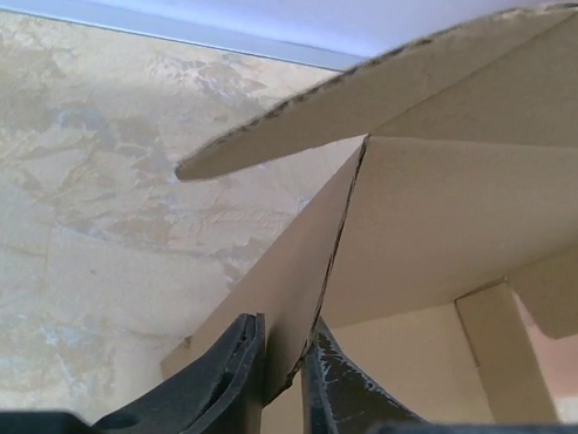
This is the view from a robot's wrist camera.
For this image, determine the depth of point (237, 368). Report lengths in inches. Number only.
3.8
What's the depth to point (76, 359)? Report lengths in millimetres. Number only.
292
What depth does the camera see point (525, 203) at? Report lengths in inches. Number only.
8.1
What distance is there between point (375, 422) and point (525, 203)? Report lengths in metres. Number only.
0.162
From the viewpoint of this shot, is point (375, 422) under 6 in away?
Yes.
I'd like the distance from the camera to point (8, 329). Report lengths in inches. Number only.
11.1
